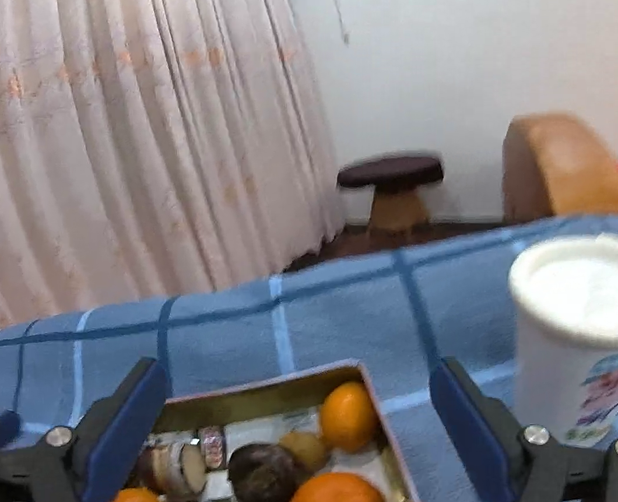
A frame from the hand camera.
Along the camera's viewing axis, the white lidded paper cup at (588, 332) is 108 mm out.
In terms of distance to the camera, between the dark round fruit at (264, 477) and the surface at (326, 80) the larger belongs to the surface at (326, 80).
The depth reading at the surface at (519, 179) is 1285 mm.
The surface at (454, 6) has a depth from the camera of 1692 mm.
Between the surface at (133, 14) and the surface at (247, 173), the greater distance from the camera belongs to the surface at (247, 173).
